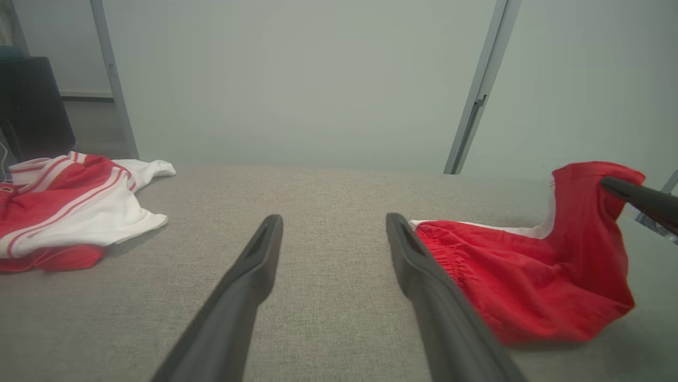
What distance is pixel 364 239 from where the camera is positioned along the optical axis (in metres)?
0.305

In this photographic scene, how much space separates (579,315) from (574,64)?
84.7 cm

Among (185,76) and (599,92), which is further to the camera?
(599,92)

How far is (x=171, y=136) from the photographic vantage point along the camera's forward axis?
2.363 ft

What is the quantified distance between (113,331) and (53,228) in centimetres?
13.2

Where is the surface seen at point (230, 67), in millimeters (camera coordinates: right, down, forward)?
(-270, -342, 647)

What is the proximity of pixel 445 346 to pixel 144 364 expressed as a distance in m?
0.217

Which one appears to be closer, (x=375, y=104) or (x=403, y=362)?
(x=403, y=362)

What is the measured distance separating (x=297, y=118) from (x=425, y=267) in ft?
2.349

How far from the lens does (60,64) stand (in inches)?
83.76

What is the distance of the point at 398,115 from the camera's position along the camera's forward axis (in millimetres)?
756

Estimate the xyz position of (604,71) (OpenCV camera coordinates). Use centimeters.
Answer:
(79.7, -39.5, 72.4)

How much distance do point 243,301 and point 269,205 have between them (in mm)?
291

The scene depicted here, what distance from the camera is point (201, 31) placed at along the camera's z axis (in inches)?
23.65

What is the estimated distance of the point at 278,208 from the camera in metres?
0.345

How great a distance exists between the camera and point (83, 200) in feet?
0.898

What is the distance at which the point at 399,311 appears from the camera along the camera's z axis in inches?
9.06

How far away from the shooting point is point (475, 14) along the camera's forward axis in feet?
2.105

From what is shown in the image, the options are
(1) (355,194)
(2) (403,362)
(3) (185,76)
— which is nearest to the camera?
(2) (403,362)

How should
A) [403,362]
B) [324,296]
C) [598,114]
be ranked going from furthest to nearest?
[598,114] > [324,296] > [403,362]

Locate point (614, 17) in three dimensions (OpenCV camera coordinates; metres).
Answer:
(0.765, -0.514, 0.650)

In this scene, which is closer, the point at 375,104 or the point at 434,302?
the point at 434,302

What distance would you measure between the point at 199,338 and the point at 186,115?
0.789 metres
